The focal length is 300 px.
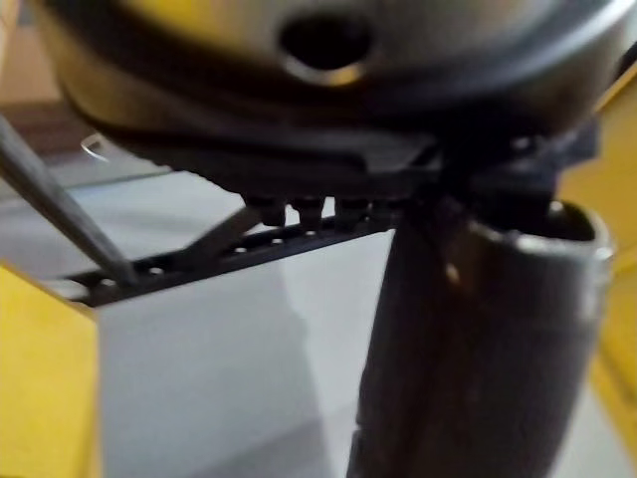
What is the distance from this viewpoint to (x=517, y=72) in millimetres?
40

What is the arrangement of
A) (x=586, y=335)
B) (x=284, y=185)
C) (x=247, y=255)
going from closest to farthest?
(x=586, y=335) < (x=284, y=185) < (x=247, y=255)

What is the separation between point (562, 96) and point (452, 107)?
0.015m

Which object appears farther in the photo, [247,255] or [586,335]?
[247,255]

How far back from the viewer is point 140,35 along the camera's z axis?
37mm

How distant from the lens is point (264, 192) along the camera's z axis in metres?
0.062

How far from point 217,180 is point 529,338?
0.060 m

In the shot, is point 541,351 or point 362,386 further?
point 362,386

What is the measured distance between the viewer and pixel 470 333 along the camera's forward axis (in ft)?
0.142

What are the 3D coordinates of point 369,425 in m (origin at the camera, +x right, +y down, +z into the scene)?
(0.008, 0.036, 0.063)

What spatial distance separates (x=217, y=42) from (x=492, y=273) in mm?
47

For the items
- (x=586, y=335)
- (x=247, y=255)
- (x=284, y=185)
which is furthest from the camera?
(x=247, y=255)

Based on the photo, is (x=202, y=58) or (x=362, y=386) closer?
(x=202, y=58)

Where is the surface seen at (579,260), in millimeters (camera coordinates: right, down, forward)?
(30, 0, 36)

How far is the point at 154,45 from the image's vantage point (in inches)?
1.48

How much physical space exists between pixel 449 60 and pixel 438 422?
0.055 metres

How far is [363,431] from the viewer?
6.6 cm

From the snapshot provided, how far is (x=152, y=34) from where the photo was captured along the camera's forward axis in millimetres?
37

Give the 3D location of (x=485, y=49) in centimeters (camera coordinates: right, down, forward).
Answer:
(2.0, -2.7, 3.9)

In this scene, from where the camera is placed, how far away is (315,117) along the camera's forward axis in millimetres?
44

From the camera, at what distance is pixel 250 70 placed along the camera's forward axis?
0.040 m

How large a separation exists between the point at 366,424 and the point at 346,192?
0.050m
